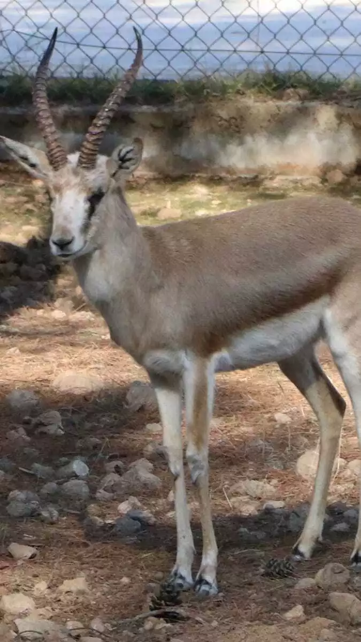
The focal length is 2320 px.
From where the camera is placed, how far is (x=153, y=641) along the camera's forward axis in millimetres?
8086

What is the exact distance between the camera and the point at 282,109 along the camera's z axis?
1817cm

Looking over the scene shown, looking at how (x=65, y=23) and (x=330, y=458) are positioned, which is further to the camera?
(x=65, y=23)

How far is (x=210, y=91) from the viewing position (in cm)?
1867

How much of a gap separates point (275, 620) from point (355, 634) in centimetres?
42

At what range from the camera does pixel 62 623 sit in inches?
330

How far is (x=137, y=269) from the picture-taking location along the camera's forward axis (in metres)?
9.12

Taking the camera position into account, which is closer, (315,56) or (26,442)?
(26,442)

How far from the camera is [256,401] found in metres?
13.0

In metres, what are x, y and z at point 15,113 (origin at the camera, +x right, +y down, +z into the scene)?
(-1.31, -1.64, 18.33)

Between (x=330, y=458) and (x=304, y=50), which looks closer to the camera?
(x=330, y=458)

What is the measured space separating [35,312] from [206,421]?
6744 mm

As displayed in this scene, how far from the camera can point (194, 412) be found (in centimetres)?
902

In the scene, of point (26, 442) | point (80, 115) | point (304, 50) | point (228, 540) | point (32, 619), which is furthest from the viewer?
point (304, 50)

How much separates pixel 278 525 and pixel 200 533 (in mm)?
402

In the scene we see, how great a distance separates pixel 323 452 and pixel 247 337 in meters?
1.00

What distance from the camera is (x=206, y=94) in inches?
733

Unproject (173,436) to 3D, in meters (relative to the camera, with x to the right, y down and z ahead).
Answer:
(-0.03, 0.47, 9.46)

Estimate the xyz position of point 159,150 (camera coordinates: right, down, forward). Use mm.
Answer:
(-166, -1354, 18437)

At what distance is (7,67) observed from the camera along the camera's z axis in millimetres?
19734

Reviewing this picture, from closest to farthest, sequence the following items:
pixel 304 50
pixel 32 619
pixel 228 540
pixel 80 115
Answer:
1. pixel 32 619
2. pixel 228 540
3. pixel 80 115
4. pixel 304 50

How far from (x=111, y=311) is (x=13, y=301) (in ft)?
22.7

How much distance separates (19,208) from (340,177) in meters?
2.58
